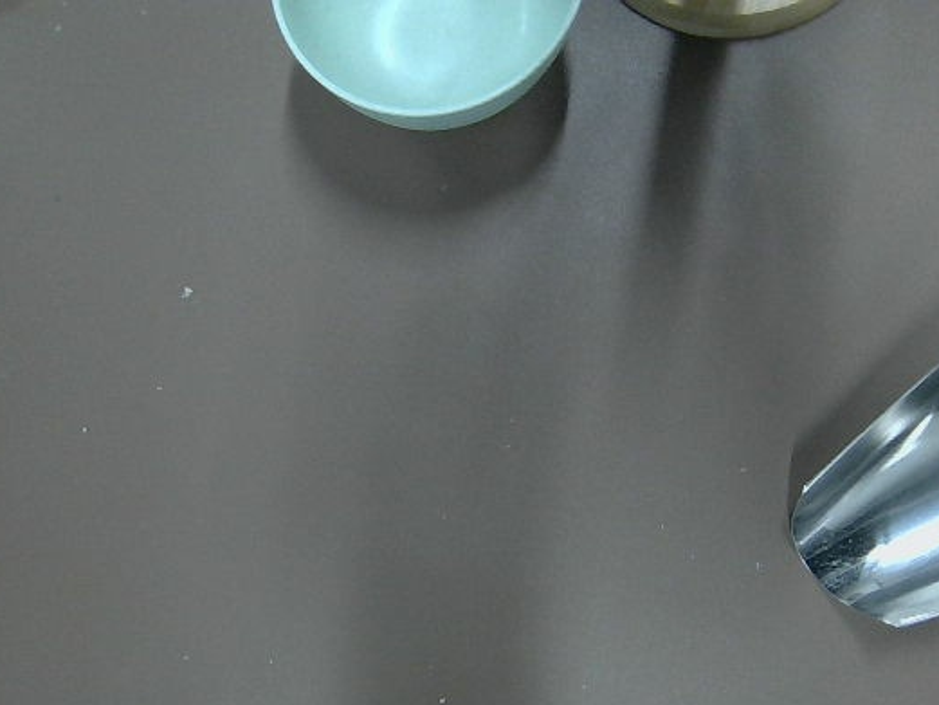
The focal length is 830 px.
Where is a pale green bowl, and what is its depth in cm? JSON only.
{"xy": [420, 64], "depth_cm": 39.3}
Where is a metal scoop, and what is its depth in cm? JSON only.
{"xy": [918, 527], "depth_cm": 34.9}
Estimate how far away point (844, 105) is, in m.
0.38
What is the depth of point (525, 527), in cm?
38.0
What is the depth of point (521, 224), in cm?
39.0
